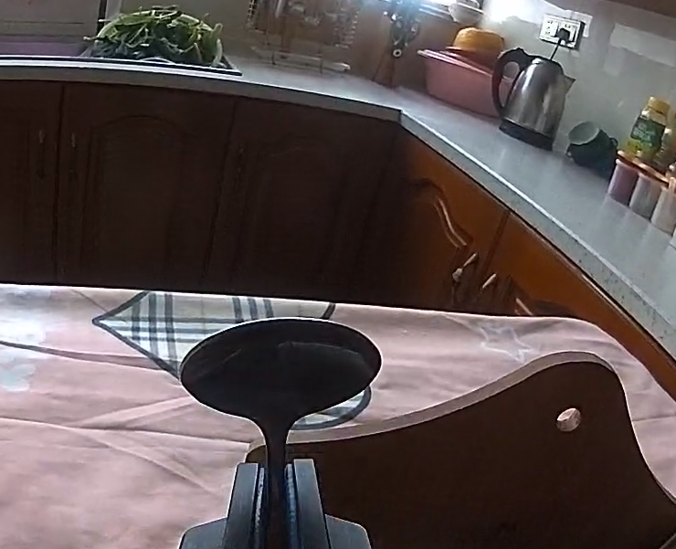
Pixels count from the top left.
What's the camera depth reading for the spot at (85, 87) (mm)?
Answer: 994 mm.
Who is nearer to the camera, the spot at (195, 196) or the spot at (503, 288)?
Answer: The spot at (503, 288).
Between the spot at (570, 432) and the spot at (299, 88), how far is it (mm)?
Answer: 1133 mm.
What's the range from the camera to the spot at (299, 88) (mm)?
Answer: 1163 mm.
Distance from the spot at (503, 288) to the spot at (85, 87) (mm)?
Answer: 855 mm.
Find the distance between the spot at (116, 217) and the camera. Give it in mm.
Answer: 1154 mm.
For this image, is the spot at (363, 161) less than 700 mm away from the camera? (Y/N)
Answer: N.
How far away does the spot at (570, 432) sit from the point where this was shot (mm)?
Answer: 127 mm.
